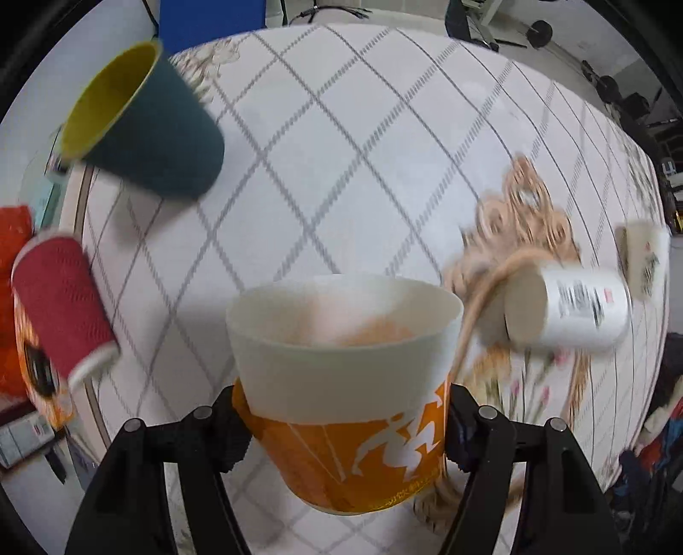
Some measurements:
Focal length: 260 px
- What depth does the camera see point (x=153, y=295) at?
- Approximately 188 mm.
- What depth does the camera see point (x=320, y=322) at?
- Approximately 107 mm.
- What depth does the camera see point (x=523, y=228) at?
- Approximately 193 mm.
- What depth does the camera see point (x=128, y=198) at?
- Approximately 182 mm.
- What depth does the camera see point (x=265, y=410) at?
- Approximately 69 mm.
- What depth does the camera see point (x=322, y=191) at?
- Approximately 188 mm.
